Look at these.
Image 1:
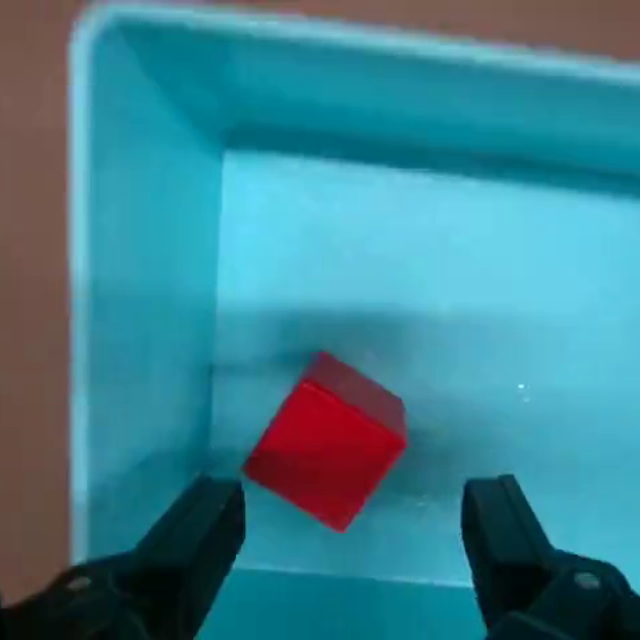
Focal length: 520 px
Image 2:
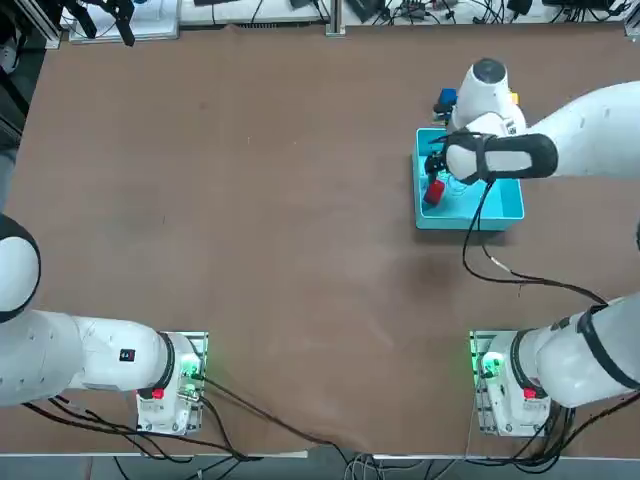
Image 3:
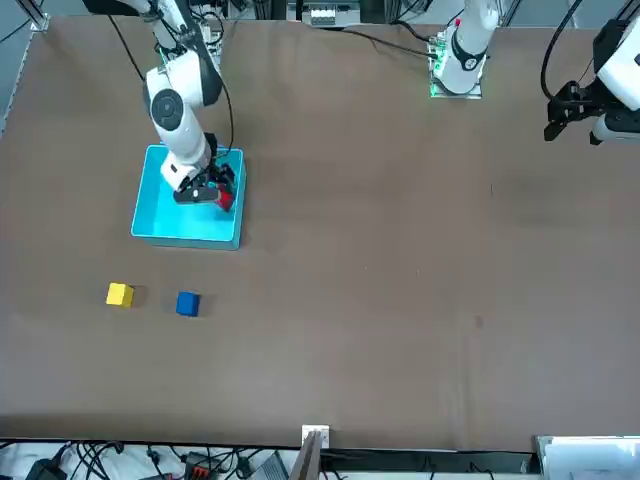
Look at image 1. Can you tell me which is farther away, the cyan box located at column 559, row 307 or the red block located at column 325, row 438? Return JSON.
{"answer": "cyan box"}
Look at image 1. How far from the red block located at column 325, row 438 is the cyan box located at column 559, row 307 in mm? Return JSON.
{"answer_mm": 125}
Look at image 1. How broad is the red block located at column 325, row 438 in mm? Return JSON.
{"answer_mm": 48}
